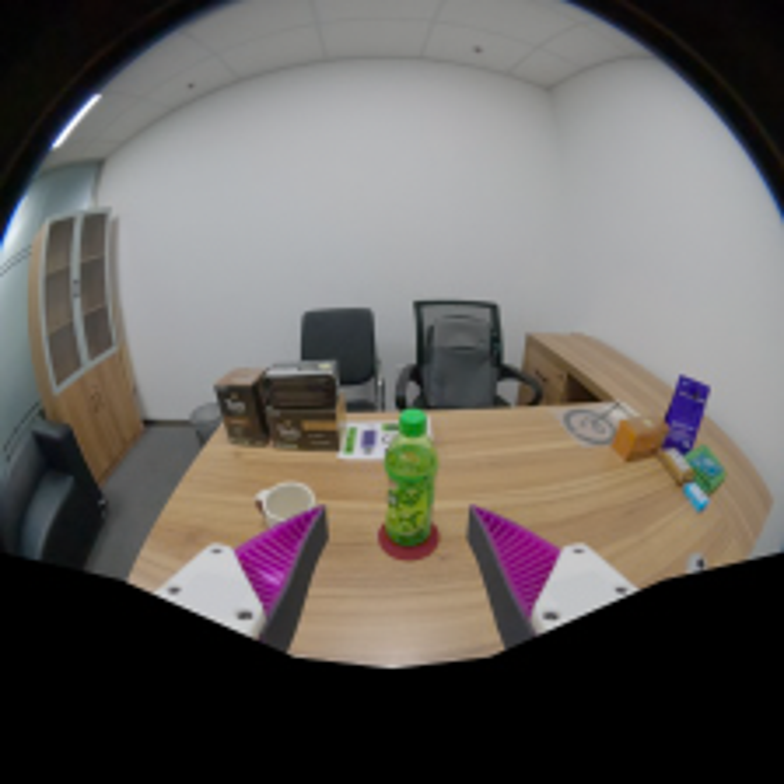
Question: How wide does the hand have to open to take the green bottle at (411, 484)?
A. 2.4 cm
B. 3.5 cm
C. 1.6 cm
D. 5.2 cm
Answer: D. 5.2 cm

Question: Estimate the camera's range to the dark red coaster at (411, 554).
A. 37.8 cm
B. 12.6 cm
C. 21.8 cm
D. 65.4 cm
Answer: A. 37.8 cm

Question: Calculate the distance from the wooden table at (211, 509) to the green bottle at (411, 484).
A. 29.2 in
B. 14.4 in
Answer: B. 14.4 in

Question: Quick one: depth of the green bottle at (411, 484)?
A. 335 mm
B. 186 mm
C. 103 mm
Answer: A. 335 mm

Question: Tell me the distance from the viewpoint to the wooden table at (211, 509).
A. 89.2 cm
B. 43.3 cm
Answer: B. 43.3 cm

